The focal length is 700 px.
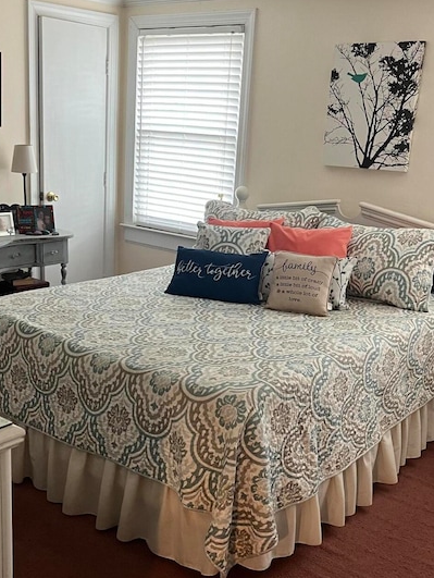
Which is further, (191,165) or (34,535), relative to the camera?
(191,165)

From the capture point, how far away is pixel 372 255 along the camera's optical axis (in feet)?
12.4

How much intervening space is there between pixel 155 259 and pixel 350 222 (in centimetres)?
178

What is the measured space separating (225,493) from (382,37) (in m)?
3.03

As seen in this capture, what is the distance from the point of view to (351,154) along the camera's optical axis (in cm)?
437

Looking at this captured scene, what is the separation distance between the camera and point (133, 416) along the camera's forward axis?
2550 mm

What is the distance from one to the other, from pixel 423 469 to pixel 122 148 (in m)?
3.49

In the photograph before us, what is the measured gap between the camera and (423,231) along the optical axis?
385 centimetres

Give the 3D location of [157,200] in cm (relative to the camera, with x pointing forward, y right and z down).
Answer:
(550, -47, -69)

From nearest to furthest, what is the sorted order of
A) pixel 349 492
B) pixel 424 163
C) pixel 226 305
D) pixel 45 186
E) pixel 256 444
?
1. pixel 256 444
2. pixel 349 492
3. pixel 226 305
4. pixel 424 163
5. pixel 45 186

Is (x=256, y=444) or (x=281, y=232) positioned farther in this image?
(x=281, y=232)

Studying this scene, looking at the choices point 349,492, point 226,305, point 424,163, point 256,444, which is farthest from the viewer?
point 424,163

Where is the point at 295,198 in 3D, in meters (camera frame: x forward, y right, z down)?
(4.71, 0.51, -0.59)

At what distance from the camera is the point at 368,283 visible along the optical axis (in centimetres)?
374

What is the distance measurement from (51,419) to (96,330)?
417 millimetres

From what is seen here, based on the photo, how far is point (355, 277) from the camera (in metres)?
3.78

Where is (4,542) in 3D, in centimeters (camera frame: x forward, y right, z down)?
(169, -53, 64)

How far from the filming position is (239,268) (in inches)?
141

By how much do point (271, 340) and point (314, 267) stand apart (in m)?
0.65

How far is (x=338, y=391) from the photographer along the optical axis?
2.74m

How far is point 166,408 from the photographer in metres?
2.46

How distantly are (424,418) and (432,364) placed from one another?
294 mm

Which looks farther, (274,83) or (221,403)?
(274,83)
